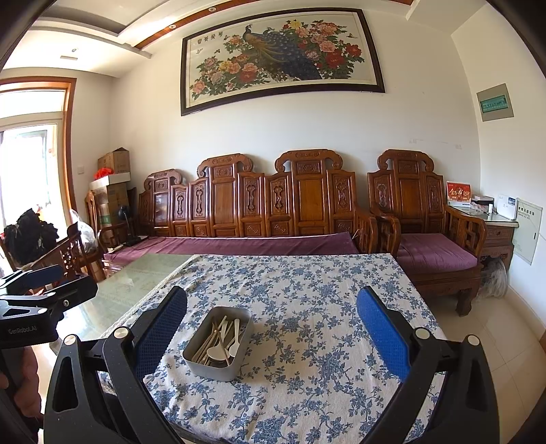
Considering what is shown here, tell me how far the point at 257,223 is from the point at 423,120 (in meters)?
1.690

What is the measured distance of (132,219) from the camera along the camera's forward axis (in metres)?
1.824

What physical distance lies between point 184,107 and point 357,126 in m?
1.555

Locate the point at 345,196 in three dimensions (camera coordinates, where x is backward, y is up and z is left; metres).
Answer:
(-1.499, 0.253, -0.556)

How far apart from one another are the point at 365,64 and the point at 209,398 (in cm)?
213.6

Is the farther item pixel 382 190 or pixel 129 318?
pixel 382 190

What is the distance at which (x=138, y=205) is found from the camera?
1.951 meters

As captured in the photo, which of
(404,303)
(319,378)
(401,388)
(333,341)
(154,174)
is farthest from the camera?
(154,174)

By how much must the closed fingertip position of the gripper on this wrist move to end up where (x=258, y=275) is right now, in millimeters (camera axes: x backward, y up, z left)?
(-689, -142, 54)

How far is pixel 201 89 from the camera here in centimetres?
154.9

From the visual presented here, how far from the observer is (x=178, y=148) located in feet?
5.819

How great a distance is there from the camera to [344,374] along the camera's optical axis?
0.350 metres

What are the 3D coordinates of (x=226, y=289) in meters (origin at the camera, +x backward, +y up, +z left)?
(-0.735, -0.213, 0.164)

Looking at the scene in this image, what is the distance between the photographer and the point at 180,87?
61.95 inches

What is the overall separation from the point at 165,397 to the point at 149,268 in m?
0.768

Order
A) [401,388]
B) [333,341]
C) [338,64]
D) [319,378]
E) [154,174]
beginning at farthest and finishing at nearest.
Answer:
[154,174]
[338,64]
[333,341]
[319,378]
[401,388]

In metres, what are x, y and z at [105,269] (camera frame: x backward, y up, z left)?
(-1.478, -0.360, 1.548)

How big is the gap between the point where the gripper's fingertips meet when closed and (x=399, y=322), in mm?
79

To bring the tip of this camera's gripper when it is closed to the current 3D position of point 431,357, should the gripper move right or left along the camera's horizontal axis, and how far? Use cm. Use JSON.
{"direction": "right", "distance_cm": 5.7}

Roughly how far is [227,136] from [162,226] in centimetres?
107.3

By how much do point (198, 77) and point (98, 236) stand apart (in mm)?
1738

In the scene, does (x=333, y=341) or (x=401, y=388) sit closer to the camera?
(x=401, y=388)

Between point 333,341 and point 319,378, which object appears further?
point 333,341

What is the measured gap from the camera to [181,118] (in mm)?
1681

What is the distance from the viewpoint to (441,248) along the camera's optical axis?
1.005 meters

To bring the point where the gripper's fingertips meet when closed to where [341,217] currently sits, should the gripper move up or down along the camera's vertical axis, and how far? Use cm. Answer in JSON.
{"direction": "up", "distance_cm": 13.8}

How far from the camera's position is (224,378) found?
353 millimetres
